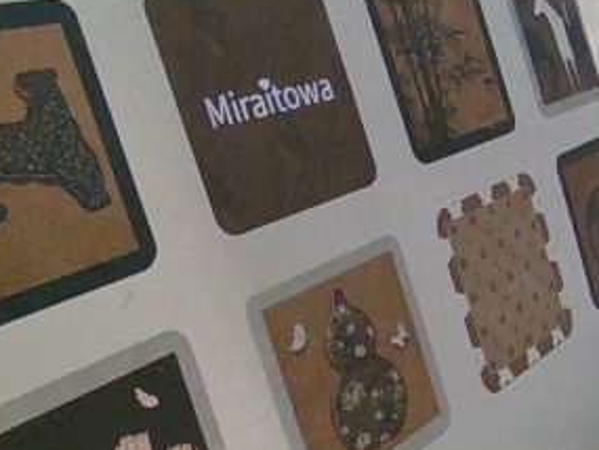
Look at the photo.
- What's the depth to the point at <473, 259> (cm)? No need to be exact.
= 17
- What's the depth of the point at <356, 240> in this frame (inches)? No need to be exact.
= 6
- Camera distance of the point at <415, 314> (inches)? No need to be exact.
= 6
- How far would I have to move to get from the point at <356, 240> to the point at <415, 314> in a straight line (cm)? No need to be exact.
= 2
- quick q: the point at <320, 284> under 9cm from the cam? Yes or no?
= no
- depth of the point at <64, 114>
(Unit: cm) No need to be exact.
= 11
